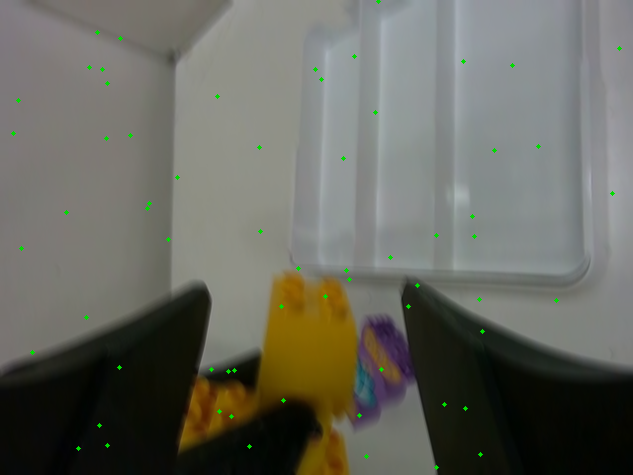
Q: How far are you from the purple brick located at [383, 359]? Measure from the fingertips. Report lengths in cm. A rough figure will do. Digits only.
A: 21
